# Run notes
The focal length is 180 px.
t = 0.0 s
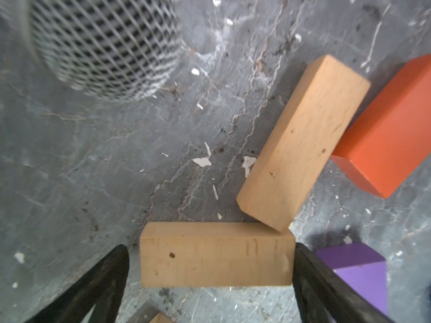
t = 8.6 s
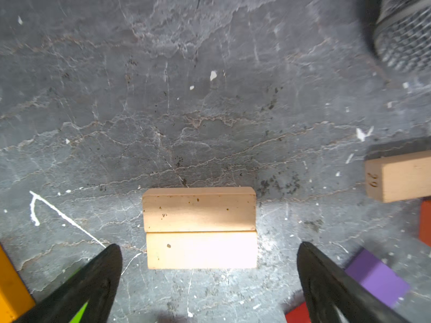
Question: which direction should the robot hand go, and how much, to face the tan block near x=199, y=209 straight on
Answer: In the wrist camera view, aligning the jaws with the tan block near x=199, y=209 takes a move of 0.005 m to the left and 0.004 m up.

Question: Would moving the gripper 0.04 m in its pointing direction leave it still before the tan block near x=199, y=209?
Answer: No.

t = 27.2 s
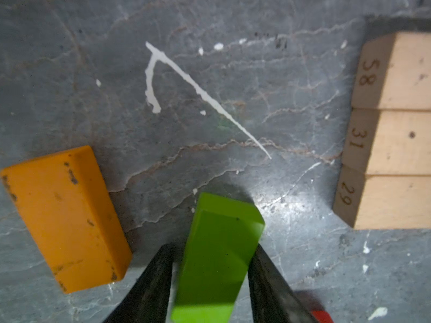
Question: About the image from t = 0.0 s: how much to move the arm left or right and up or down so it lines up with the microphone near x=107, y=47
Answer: The alignment correction needed for the microphone near x=107, y=47 in the gripper frame is 0.026 m to the left and 0.090 m up.

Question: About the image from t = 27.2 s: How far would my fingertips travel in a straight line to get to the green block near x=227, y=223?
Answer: The Euclidean distance from the gripper fingertips to the green block near x=227, y=223 is 0.031 m.

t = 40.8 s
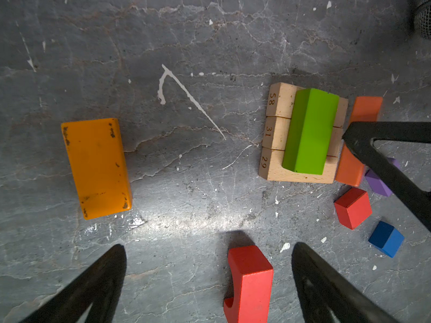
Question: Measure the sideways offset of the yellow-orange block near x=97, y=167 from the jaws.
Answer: Compared with the fingertips, the yellow-orange block near x=97, y=167 sits off to the side by 0.069 m to the left.

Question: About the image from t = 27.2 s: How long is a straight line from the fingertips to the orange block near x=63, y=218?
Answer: Measured from the fingertips, the orange block near x=63, y=218 is 0.067 m away.

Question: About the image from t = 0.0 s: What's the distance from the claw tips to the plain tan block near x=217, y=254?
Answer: Straight-line range from the fingertips to the plain tan block near x=217, y=254: 0.009 m.

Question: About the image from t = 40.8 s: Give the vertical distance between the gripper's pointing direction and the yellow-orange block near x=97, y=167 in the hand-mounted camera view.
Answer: To line the gripper up with the yellow-orange block near x=97, y=167 in its own frame, it must move 0.029 m up.

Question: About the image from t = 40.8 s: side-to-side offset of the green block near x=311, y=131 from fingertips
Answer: The TCP must translate sideways to align with the green block near x=311, y=131, by 0.079 m to the right.

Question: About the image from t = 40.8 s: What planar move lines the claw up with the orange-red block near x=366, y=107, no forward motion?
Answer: Before approaching the orange-red block near x=366, y=107, the arm must first move 0.112 m to the right and 0.057 m up.

